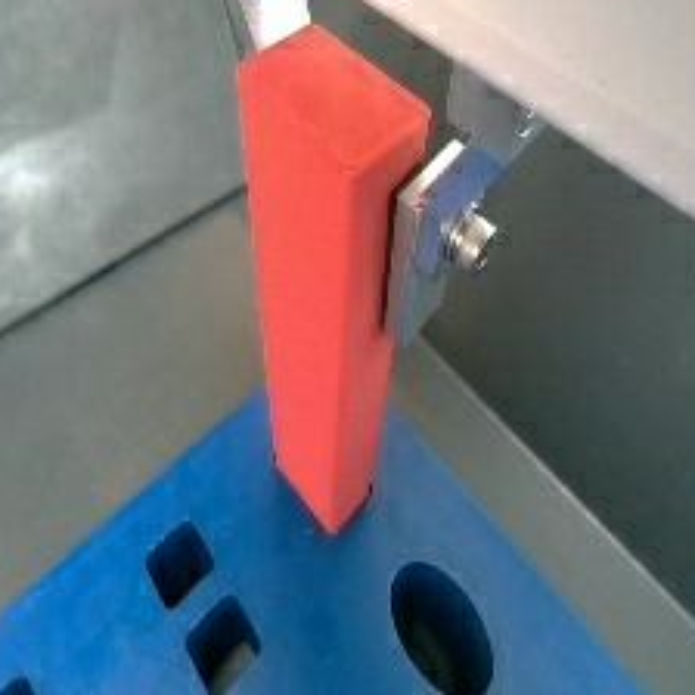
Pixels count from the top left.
- point (212, 330) depth (from camera): 32.7 centimeters
- depth of point (587, 544): 26.6 centimeters
- point (290, 435) range from camera: 19.3 centimeters
- distance camera to point (656, 296): 22.7 centimeters
- point (218, 119) camera depth: 39.0 centimeters
- point (389, 107) depth: 10.9 centimeters
- lens-to-point (476, 603) distance: 19.8 centimeters
- line length point (218, 119) to point (587, 544): 34.5 centimeters
